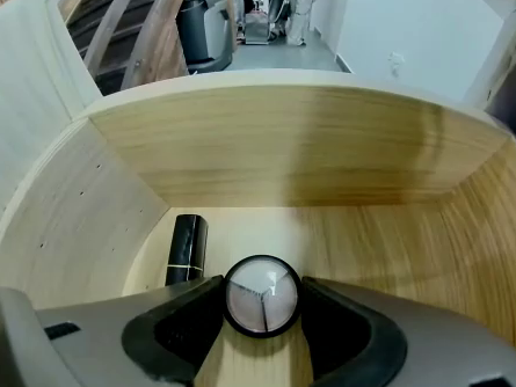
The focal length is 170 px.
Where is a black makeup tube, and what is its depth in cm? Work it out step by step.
Location: (184, 248)
Edges: (170, 248), (204, 253)
Size in pixels = √((204 − 170)² + (253 − 248)²) = 34 px
Physical size ≈ 2.3 cm
Distance from the camera = focal length × physical size / size in pixels = 170 × 2.3 / 34 = 11.5 cm
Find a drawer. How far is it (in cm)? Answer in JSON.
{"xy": [311, 150], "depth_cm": 8.8}
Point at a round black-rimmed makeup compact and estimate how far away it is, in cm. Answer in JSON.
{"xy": [262, 296], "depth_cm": 9.5}
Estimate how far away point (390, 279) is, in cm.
10.9
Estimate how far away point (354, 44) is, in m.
1.182
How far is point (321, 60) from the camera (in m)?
1.567
